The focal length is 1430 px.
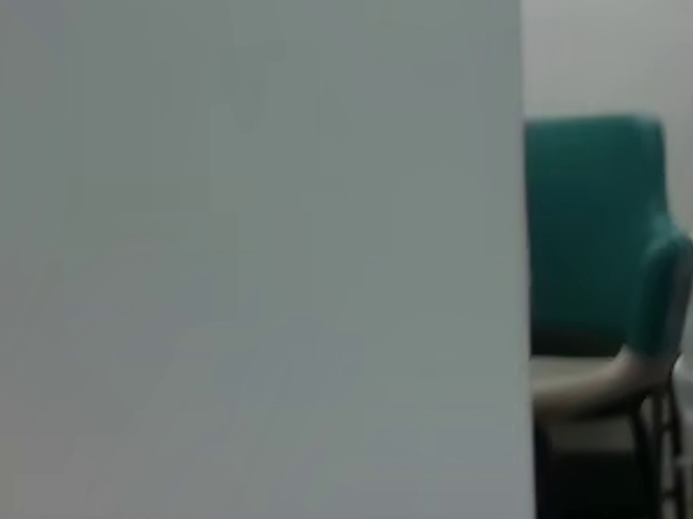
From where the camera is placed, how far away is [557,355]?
6.116ft

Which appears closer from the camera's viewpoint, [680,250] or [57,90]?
[57,90]

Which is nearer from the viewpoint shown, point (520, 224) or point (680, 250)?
point (520, 224)

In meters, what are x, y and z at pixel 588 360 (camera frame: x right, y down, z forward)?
(0.295, 0.123, 1.817)

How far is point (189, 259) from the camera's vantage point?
2.821ft

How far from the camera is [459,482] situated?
85.8cm

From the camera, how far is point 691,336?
232.6 centimetres

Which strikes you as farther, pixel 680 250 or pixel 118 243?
pixel 680 250

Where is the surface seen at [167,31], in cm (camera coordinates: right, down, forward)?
(-10.6, -13.7, 84.6)

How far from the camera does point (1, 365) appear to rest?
87.8 cm

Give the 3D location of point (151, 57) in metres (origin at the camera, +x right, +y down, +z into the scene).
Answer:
(-0.117, -0.122, 0.849)

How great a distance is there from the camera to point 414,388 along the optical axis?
855 millimetres

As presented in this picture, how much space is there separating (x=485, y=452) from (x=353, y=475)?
0.256ft

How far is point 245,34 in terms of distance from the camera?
843 millimetres

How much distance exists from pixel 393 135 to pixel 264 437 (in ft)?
0.649

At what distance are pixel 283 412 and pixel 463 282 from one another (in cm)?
13.3

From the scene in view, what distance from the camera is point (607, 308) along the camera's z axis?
1.858 meters

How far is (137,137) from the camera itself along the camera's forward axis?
0.855m

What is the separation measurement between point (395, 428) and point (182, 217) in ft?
0.584

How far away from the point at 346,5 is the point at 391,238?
0.457 ft

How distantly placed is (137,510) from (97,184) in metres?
0.202
